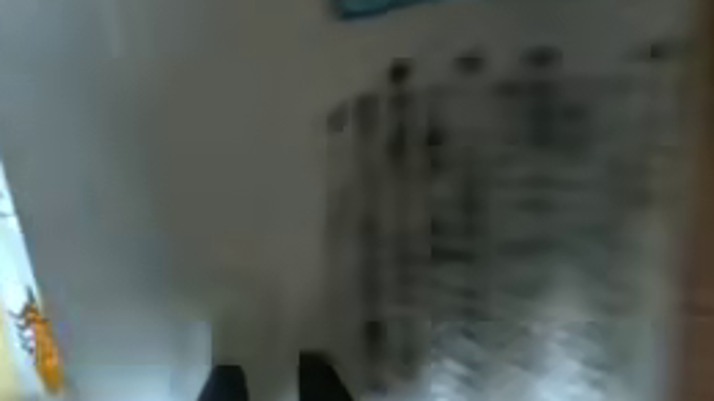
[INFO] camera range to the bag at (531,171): 5 inches
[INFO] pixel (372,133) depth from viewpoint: 5 inches
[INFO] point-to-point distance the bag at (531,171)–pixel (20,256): 3 inches
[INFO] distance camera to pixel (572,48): 5 inches
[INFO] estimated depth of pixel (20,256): 5 inches
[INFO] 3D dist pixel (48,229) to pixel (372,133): 2 inches
